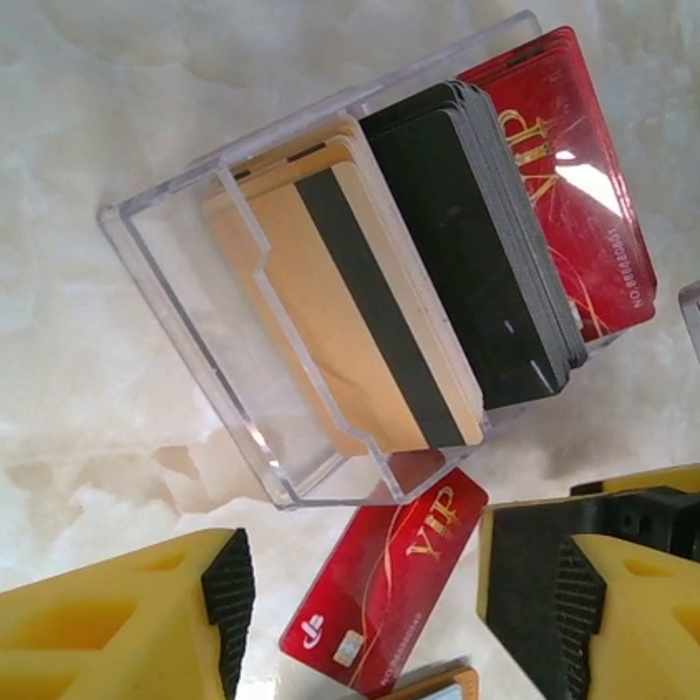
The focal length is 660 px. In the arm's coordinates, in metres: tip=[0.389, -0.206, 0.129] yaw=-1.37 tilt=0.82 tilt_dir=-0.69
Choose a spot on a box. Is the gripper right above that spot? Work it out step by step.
Box: pixel (214, 254)
Spot straight below the gripper: (145, 454)
Offset right in the picture ≈ 0.019 m
Offset up in the picture ≈ 0.057 m
Picture right, in the arm's axes = (cos(yaw), sin(yaw)) = (cos(-1.37), sin(-1.37)) = (0.199, -0.980)
Picture up, in the arm's axes = (-sin(yaw), cos(yaw)) = (0.980, 0.199)
Move = offset right × picture right + offset up × picture up = 0.019 × (0.199, -0.980) + 0.057 × (0.980, 0.199) = (0.060, -0.007) m
Goal = tip + move = (0.389, -0.206) + (0.060, -0.007) = (0.449, -0.213) m
Length of the move = √(0.060² + (-0.007)²) = 0.060 m
Lined up (within 0.02 m)? 0.060 ≥ 0.02, so no
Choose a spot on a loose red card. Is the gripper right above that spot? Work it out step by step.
Loose red card: pixel (387, 594)
Spot straight below the gripper: (145, 454)
Offset right in the picture ≈ 0.085 m
Offset up in the picture ≈ -0.059 m
Picture right, in the arm's axes = (cos(yaw), sin(yaw)) = (cos(-1.37), sin(-1.37)) = (0.199, -0.980)
Picture up, in the arm's axes = (-sin(yaw), cos(yaw)) = (0.980, 0.199)
Move = offset right × picture right + offset up × picture up = 0.085 × (0.199, -0.980) + (-0.059) × (0.980, 0.199) = (-0.041, -0.095) m
Goal = tip + move = (0.389, -0.206) + (-0.041, -0.095) = (0.348, -0.301) m
Length of the move = √((-0.041)² + (-0.095)²) = 0.103 m
Lined up (within 0.02 m)? 0.103 ≥ 0.02, so no
